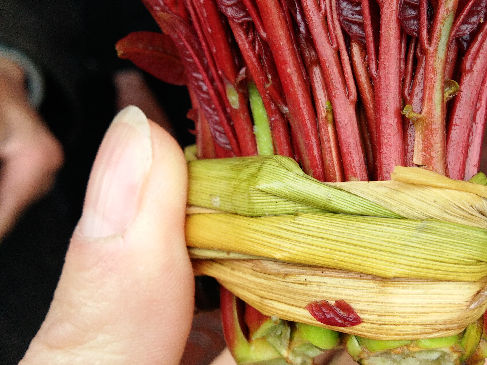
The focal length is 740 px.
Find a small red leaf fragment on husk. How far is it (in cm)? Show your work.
Pixel: (334, 313)
Edges: (305, 307), (360, 319)
Apparent size = sqrt((360 - 305)^2 + (319 - 307)^2) = 56 px
Actual size ≈ 1.0 cm
Depth = focal length * actual size / apparent size = 740 * 1.0 / 56 = 13.2 cm
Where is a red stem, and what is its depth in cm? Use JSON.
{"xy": [439, 44], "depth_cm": 14.2}
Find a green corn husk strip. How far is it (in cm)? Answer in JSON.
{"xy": [363, 243], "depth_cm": 13.5}
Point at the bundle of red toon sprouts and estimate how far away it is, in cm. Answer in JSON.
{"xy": [334, 57], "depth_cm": 14.3}
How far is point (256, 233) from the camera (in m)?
0.140
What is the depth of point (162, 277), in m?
0.148
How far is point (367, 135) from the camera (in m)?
0.148
